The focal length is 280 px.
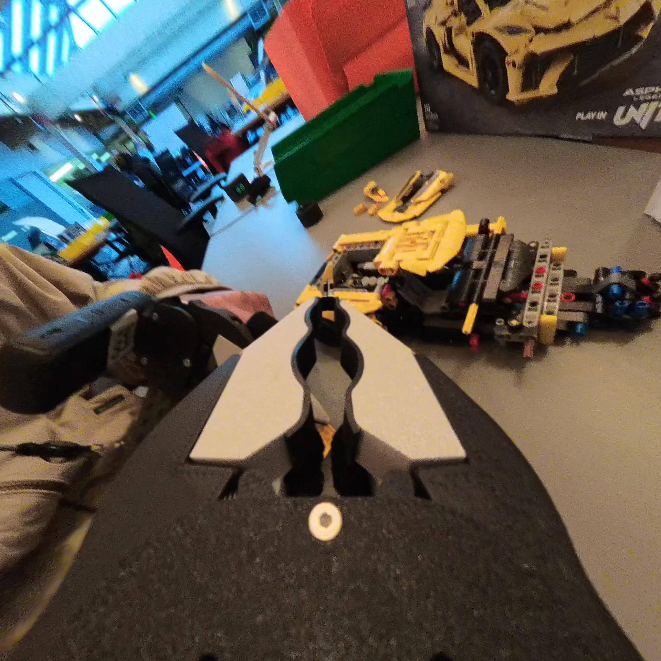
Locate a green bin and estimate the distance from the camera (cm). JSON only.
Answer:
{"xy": [343, 143], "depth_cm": 50.3}

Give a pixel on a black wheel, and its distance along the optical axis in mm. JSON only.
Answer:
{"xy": [309, 213], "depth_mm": 490}

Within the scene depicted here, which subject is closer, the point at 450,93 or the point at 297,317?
the point at 297,317

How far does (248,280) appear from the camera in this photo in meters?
0.487

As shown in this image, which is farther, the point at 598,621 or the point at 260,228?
the point at 260,228

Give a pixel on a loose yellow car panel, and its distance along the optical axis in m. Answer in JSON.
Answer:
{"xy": [415, 196], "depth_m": 0.371}

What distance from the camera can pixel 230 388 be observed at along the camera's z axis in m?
0.082

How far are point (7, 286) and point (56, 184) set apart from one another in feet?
22.753

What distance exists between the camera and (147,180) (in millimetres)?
3305

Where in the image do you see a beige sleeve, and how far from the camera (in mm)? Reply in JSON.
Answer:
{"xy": [28, 506], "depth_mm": 242}

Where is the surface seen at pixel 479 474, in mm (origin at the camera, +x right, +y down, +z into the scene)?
(32, 32, 60)

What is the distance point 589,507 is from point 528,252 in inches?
5.97

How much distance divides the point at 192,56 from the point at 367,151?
6589mm

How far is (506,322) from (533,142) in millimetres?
306

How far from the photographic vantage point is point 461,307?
21.5 centimetres

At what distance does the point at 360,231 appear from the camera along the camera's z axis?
16.10 inches

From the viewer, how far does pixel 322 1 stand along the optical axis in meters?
0.529

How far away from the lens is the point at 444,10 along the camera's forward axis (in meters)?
0.361

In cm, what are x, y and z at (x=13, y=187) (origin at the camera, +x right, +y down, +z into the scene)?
(-517.9, -234.6, 453.7)

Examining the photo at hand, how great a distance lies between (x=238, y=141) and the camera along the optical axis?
2.840 metres

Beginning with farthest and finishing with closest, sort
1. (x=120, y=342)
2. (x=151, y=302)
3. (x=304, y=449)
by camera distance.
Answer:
1. (x=151, y=302)
2. (x=120, y=342)
3. (x=304, y=449)

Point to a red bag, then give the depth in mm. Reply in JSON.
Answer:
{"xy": [339, 46], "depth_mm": 578}
